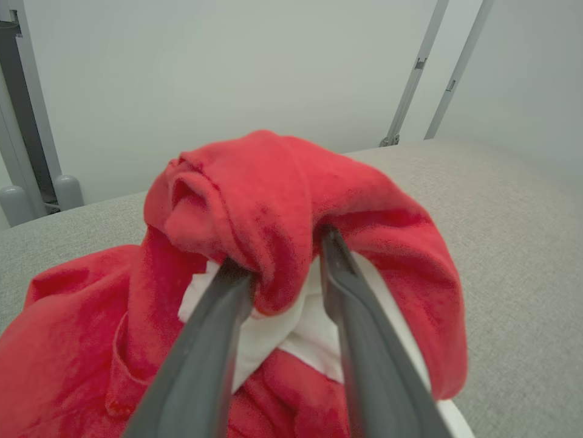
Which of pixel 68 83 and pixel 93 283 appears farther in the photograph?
pixel 68 83

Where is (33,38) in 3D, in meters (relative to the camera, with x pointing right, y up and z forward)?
(-0.366, 0.256, 0.396)

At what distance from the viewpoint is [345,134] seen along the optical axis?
97.8 cm

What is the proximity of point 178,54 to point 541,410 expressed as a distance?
2.190 ft

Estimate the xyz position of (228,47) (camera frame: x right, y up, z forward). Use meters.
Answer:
(-0.125, 0.341, 0.578)

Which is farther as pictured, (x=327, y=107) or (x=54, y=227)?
(x=327, y=107)

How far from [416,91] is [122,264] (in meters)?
1.129

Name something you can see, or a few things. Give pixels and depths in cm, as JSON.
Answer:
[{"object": "seat", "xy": [543, 243], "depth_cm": 38.0}]

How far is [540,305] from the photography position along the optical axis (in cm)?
28.2

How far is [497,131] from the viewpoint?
85.2 cm

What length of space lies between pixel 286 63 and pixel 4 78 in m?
0.515

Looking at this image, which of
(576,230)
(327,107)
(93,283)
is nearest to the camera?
(93,283)

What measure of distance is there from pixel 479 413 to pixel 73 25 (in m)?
0.649

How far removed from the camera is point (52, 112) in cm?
46.0

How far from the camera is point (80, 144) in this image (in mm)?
512

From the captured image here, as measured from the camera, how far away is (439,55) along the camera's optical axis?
36.87 inches

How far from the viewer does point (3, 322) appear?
20.3 centimetres

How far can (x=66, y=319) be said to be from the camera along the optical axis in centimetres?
13.6
